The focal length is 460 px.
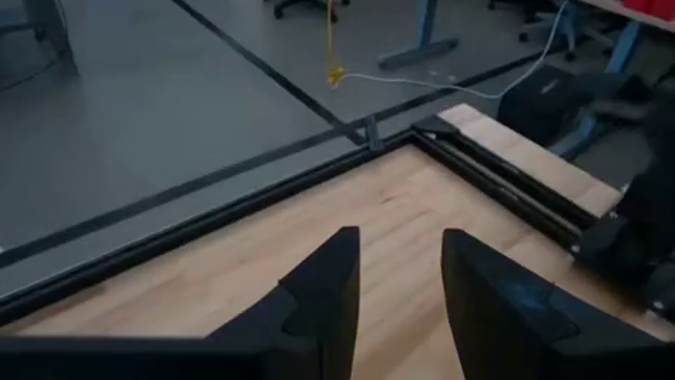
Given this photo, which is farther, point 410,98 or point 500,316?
point 410,98

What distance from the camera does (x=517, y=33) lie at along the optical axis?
3.576m

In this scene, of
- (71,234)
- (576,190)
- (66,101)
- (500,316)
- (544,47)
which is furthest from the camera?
(544,47)

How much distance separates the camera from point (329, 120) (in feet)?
7.917

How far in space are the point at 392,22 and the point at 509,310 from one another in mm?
3702

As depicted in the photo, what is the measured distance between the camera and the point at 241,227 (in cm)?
61.2

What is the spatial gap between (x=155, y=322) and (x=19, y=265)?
56.15 inches

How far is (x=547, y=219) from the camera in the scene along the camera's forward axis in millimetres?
640

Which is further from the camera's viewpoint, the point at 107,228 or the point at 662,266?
the point at 107,228

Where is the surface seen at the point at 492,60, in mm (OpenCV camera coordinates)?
(1087, -912, 3145)

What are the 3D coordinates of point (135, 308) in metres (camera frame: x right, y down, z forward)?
(-0.216, 0.127, 0.512)

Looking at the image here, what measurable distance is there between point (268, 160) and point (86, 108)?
3.265 feet

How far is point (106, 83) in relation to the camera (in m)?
2.517

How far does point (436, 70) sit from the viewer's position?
9.702 ft

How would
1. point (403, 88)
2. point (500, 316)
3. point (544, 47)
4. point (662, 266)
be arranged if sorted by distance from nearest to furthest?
1. point (500, 316)
2. point (662, 266)
3. point (403, 88)
4. point (544, 47)

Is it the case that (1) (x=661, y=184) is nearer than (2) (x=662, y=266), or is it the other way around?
(1) (x=661, y=184)

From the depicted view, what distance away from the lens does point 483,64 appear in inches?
120.91

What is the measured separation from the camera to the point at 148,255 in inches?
22.09

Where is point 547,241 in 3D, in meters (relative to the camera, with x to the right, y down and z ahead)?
(0.293, 0.071, 0.627)

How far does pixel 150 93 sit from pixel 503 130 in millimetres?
2136

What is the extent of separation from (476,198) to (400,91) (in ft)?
6.927

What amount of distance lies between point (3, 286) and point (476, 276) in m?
1.864

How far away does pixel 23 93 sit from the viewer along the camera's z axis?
2.391 metres
